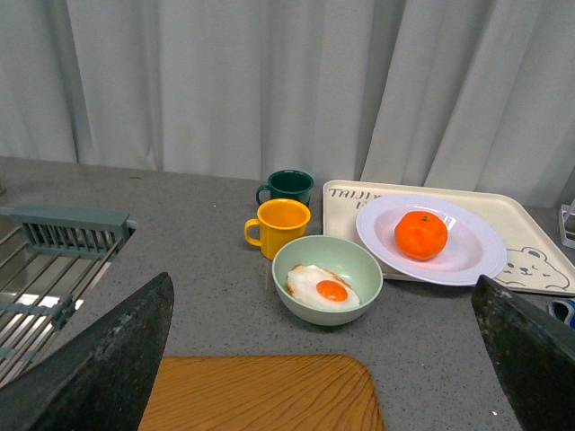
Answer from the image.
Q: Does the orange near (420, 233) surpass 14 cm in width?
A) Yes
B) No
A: B
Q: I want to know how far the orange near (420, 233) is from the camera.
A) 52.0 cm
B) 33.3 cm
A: A
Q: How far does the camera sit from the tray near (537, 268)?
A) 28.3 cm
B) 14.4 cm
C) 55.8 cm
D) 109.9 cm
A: C
